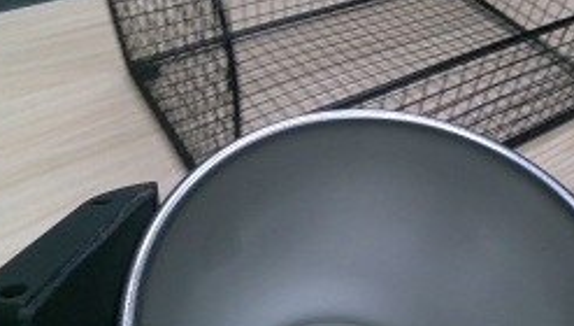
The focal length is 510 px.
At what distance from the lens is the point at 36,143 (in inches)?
13.74

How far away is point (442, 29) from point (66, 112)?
0.311m

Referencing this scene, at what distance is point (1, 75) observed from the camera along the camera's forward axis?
39.7 centimetres

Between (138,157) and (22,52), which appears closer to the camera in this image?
(138,157)

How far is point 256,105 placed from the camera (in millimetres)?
369

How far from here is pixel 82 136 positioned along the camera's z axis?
0.353 meters

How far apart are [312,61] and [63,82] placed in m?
0.185

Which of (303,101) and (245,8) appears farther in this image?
(245,8)

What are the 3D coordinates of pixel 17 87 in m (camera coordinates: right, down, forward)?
(-0.191, -0.054, 0.387)

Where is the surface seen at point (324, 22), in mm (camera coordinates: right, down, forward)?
(34, -124, 448)

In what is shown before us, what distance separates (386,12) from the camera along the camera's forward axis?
46.0cm

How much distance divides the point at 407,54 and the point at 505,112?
0.316ft

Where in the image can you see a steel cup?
(393,299)

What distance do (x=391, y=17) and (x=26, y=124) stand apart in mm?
304

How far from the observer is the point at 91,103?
14.78 inches

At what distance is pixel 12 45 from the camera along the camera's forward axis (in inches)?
16.64

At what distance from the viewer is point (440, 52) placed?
1.368ft

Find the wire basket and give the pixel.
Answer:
[400,31]

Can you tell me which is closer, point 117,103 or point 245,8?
point 117,103
